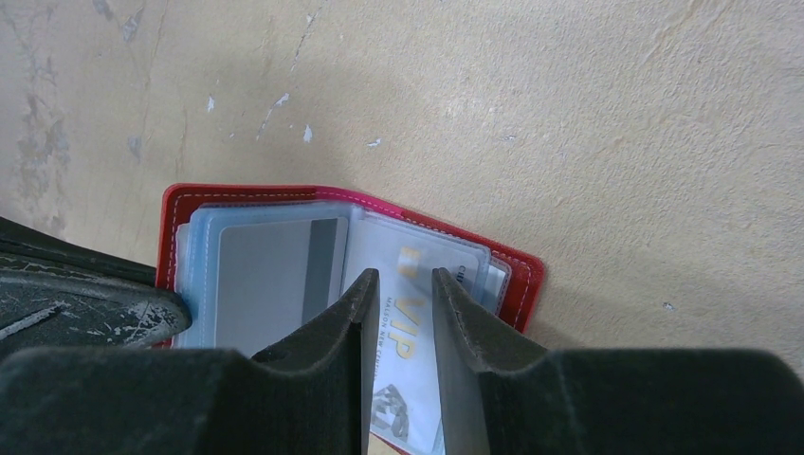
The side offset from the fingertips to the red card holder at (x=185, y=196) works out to 0.07 m to the left.
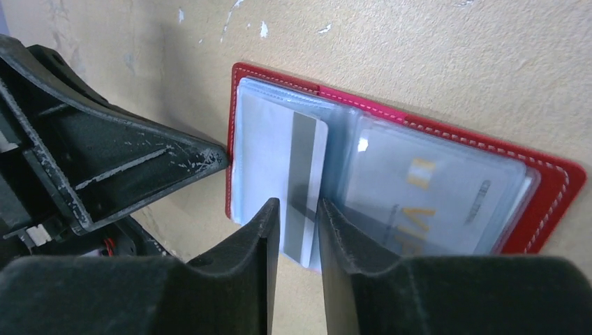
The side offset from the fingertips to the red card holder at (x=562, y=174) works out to 0.09 m to the right.
